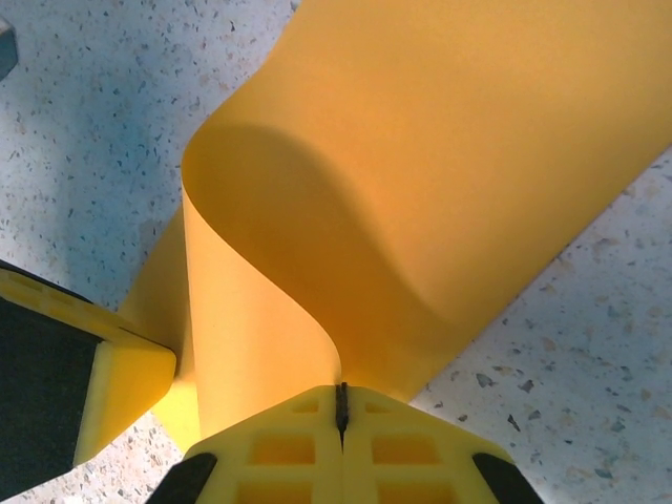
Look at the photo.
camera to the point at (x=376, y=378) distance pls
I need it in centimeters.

11.3cm

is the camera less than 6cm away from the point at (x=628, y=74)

nope

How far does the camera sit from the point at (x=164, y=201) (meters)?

0.146m

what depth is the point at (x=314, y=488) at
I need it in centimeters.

5.5cm

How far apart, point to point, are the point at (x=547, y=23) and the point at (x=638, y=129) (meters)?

0.030m

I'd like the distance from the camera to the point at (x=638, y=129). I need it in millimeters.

86mm

